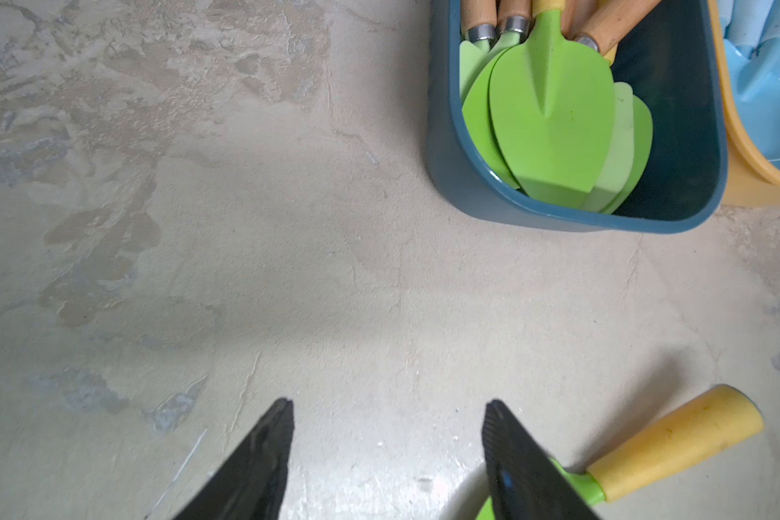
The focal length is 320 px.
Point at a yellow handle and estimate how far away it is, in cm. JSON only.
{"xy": [673, 441], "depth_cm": 18.4}
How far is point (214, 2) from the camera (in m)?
0.19
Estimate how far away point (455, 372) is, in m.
0.18
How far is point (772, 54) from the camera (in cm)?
22.0
